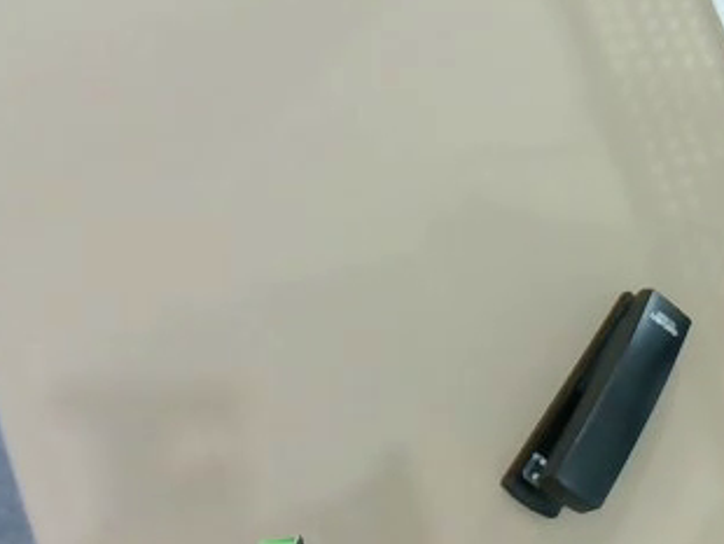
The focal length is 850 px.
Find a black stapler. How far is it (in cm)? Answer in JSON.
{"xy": [578, 449], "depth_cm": 36.9}
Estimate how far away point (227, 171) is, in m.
0.395
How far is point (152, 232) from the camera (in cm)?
38.2
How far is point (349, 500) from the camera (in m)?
0.388
